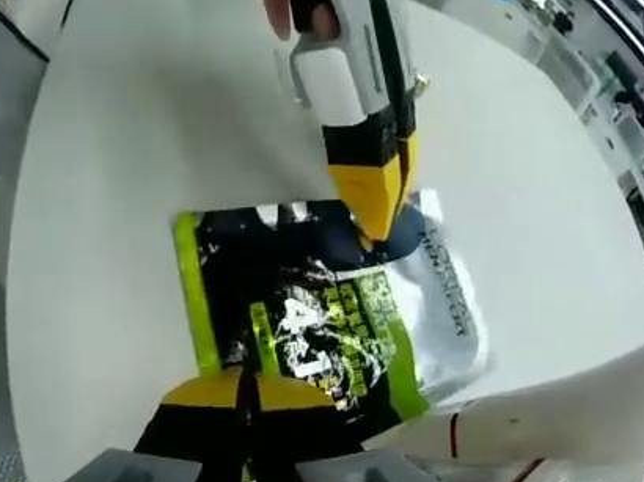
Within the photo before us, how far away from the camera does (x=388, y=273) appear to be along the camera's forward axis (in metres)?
0.172

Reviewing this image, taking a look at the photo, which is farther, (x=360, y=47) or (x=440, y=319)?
(x=440, y=319)

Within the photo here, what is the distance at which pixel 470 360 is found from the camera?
0.568ft

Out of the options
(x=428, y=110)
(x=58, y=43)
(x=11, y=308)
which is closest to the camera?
(x=11, y=308)

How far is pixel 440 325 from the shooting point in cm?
17.3

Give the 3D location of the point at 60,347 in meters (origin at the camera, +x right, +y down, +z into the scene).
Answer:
(-0.098, 0.044, 0.095)

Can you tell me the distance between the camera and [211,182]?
6.12 inches

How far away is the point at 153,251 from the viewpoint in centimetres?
12.9

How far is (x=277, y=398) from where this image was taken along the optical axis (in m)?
0.092

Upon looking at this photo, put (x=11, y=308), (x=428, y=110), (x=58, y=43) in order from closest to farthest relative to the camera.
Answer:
(x=11, y=308), (x=58, y=43), (x=428, y=110)

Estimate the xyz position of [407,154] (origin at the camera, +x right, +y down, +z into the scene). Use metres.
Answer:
(0.045, -0.043, 0.164)

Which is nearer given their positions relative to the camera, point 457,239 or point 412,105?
point 412,105

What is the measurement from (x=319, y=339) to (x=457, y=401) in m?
0.092

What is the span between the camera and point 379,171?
0.136 meters

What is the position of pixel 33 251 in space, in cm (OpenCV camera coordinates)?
(-12.2, 0.6, 10.4)

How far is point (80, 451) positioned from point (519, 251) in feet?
0.993

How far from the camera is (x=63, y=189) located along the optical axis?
0.121m

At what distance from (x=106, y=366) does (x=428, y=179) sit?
219mm

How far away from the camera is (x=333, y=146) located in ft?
0.457

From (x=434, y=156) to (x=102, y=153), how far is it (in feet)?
0.735

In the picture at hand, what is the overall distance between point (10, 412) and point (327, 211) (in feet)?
0.581

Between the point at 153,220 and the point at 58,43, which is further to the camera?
the point at 58,43
